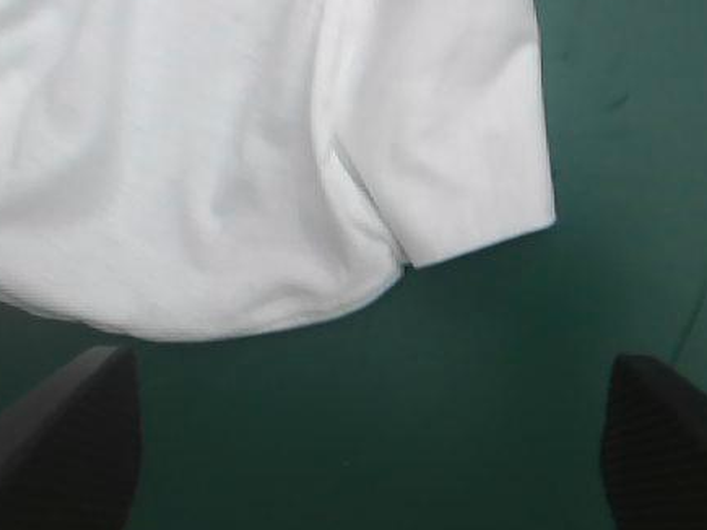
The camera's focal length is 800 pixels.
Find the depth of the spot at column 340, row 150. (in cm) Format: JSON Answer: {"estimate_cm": 26.6}
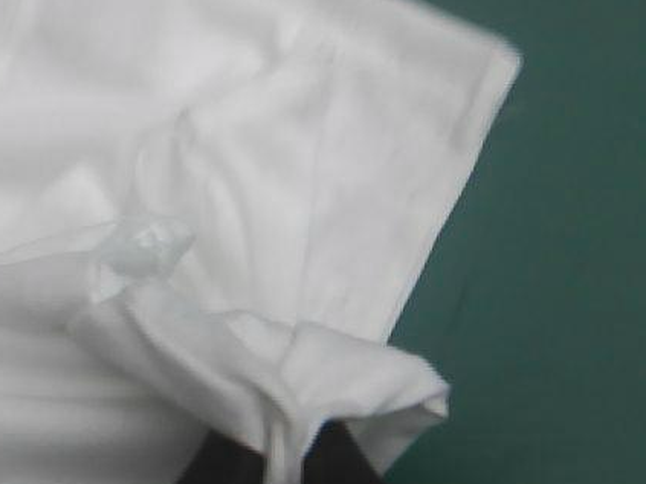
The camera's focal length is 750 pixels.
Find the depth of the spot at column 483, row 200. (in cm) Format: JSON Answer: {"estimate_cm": 24.5}
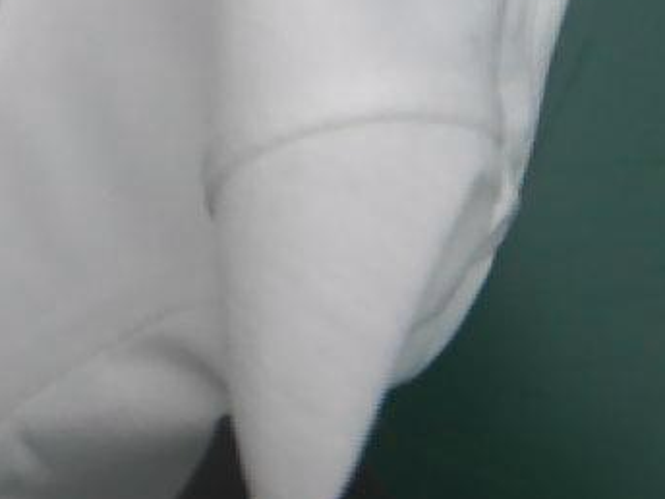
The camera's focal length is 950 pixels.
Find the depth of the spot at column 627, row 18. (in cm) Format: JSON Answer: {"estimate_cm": 20.0}
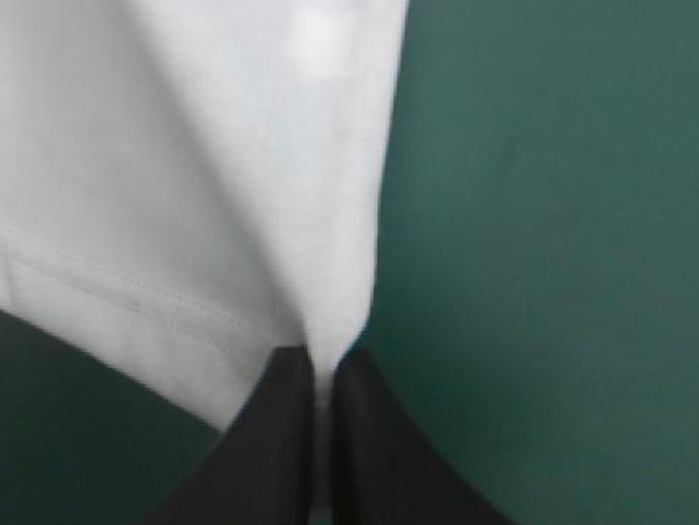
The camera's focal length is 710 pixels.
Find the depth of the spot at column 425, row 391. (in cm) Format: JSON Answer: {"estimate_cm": 20.5}
